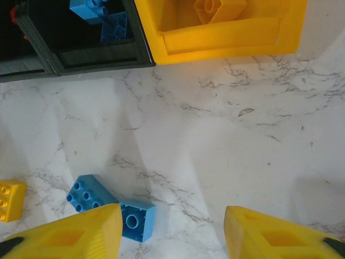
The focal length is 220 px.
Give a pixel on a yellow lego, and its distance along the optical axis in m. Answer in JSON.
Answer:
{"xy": [217, 6], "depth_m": 0.199}

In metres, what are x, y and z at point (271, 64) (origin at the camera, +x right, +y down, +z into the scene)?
(0.090, -0.059, 0.199)

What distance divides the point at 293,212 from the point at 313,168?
1.58 inches

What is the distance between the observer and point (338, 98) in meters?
0.178

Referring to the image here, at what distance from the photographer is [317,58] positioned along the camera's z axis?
0.612 ft

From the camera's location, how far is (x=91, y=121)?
264mm

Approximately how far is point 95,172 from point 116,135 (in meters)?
0.051

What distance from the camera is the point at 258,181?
0.192 m

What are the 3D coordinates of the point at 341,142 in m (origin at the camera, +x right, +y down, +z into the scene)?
(0.135, 0.010, 0.174)

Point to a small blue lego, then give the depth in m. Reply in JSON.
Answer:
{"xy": [137, 220], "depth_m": 0.205}

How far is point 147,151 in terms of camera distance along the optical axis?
23.4cm

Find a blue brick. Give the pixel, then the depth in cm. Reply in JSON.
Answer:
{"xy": [90, 193], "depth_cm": 22.7}

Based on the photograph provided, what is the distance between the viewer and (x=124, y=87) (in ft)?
0.829

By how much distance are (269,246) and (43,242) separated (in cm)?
6.4

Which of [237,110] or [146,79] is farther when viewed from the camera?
[146,79]

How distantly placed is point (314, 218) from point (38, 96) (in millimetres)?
346

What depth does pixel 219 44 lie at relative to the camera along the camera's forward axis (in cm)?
18.2

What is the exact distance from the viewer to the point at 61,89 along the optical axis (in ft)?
0.944

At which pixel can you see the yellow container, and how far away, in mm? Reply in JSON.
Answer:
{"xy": [228, 42], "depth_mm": 179}

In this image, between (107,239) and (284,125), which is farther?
(284,125)

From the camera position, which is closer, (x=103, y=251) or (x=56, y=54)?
(x=103, y=251)
